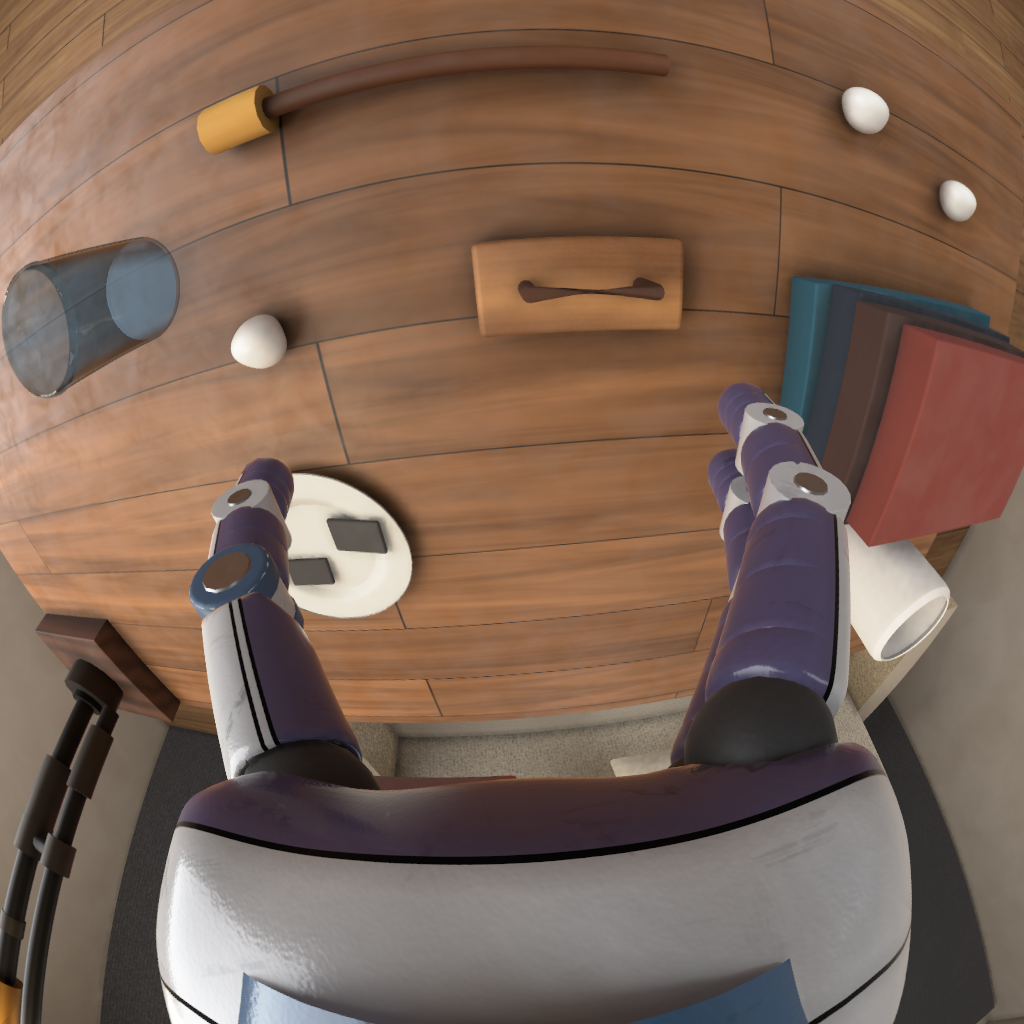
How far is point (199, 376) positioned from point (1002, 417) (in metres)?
0.62

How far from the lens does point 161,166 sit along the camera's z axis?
6.78 inches

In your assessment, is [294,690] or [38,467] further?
[38,467]

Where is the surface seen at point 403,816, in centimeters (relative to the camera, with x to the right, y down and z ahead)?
(-1.0, 2.7, 3.2)

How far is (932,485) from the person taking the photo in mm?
207

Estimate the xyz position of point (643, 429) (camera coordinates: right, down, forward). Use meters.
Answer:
(0.100, -0.063, 0.323)

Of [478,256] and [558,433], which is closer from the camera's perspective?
[478,256]

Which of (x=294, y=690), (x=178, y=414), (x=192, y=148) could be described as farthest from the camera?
(x=178, y=414)

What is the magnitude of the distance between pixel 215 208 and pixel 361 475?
238 millimetres

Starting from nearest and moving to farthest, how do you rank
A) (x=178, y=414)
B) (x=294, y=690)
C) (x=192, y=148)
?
(x=294, y=690)
(x=192, y=148)
(x=178, y=414)

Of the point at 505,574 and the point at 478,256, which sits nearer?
the point at 478,256

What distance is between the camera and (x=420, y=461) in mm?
332

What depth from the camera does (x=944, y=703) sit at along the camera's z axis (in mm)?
1551

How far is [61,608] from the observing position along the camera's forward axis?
1.443 ft

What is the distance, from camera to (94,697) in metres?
0.43

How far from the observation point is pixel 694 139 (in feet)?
0.64

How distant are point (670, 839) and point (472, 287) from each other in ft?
0.95

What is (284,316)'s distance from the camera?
257mm

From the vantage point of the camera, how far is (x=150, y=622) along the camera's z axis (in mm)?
447

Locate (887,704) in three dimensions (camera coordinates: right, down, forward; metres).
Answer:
(2.534, 1.299, 2.012)

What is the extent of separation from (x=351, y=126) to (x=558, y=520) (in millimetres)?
337

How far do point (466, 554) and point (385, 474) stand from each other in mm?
103

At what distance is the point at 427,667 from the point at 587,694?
0.701 ft
